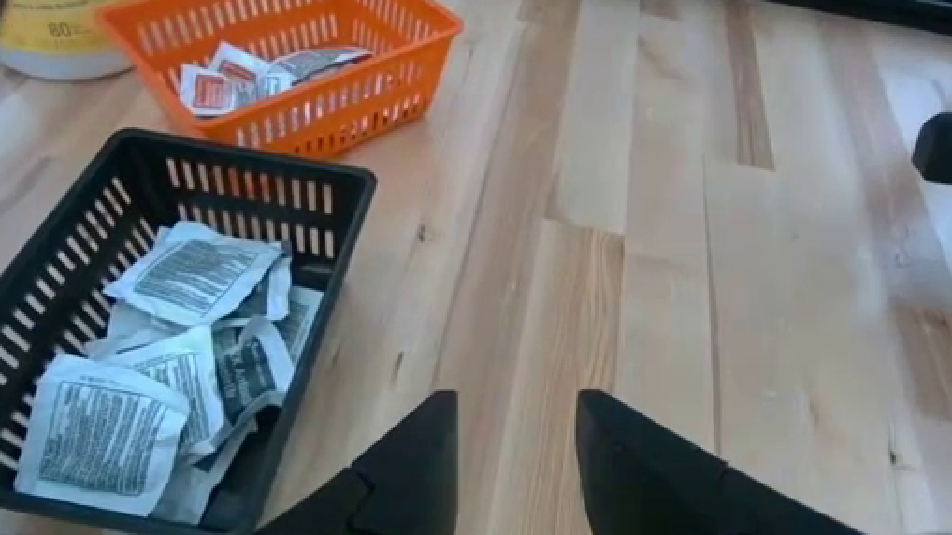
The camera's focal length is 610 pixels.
With a depth crop keeping only points closer than some threshold, which of the white bottle located at (53, 45) or the thin white packet located at (107, 416) could be kept while the other is removed?
A: the thin white packet
B: the white bottle
A
Pulling the thin white packet located at (107, 416) toward the side edge of the photo it's closest to: left or right?
A: left
B: right
A
To get the white bottle located at (53, 45) closer to the gripper, should someone slide it right or left in the camera image?
A: left
B: right
B
Should a centred tool travel towards or away from the right side of the frame to grab the orange basket located at (277, 14)?
A: towards
B: away from
B
In 'the thin white packet located at (107, 416) is ___ the camera than the white bottle located at (53, 45)', which phrase, farther from or closer to, would make the sentence wrong?
A: farther from
B: closer to
A
Suppose the picture is rotated 270 degrees clockwise. Is the orange basket located at (277, 14) then in the bottom or top half?
A: bottom
B: top
A
